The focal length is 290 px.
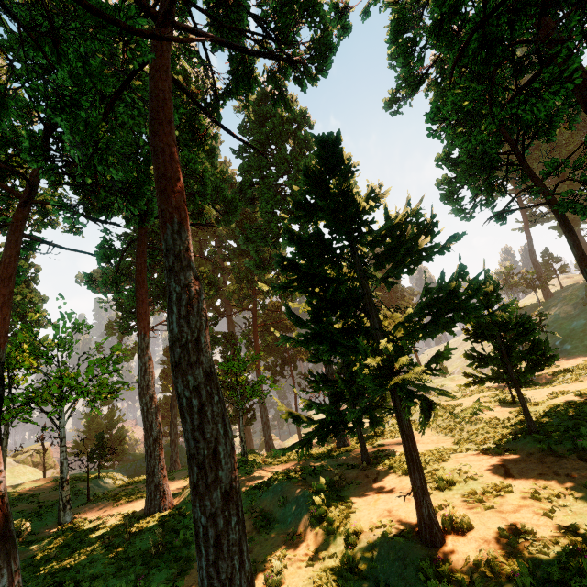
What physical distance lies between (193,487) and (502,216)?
21.8 meters

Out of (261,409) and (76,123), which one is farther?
(261,409)

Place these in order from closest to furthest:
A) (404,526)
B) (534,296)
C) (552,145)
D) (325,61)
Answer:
(404,526), (325,61), (552,145), (534,296)

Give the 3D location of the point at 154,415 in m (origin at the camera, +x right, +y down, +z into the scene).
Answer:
(-7.46, 6.57, 15.75)

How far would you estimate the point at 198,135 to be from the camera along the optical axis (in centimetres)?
1717

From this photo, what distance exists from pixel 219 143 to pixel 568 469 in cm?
7043

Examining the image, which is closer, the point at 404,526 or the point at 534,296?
the point at 404,526

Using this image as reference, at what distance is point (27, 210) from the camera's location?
16.1 m

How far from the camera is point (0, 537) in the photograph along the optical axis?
1.81 m

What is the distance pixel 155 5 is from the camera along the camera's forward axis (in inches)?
468

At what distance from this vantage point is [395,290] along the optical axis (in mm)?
54625

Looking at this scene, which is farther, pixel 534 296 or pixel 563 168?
pixel 534 296

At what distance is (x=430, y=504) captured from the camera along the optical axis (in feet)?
23.8

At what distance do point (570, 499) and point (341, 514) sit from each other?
6061 millimetres

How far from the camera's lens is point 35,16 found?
6.16m

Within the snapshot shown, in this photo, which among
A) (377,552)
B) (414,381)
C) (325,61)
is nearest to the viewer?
(414,381)

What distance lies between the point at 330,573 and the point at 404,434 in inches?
158

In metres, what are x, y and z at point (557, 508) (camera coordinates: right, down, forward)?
(6.40, 5.22, 7.13)

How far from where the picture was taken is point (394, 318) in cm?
1053

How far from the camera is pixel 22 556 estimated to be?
13.0 m

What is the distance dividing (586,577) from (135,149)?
15.7 m

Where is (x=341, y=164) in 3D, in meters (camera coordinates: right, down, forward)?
(1.50, -4.01, 9.13)

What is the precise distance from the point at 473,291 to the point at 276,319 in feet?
135
